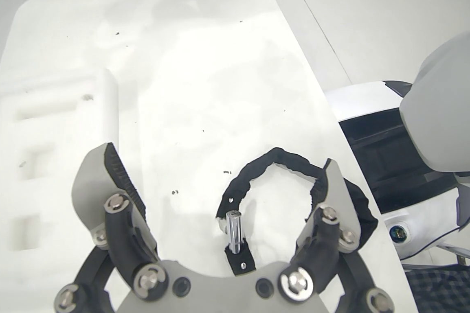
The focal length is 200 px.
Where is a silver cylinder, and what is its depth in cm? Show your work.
Location: (234, 232)
Edges: (233, 210), (236, 253)
Size in the image = √((236 - 233)² + (253 - 210)²) = 43 px
Actual size ≈ 5.0 cm
Depth = focal length · actual size / size in the image = 200 · 5.0 / 43 = 23.3 cm
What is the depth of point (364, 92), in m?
0.69
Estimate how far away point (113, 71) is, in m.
0.35
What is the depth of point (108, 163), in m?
0.09
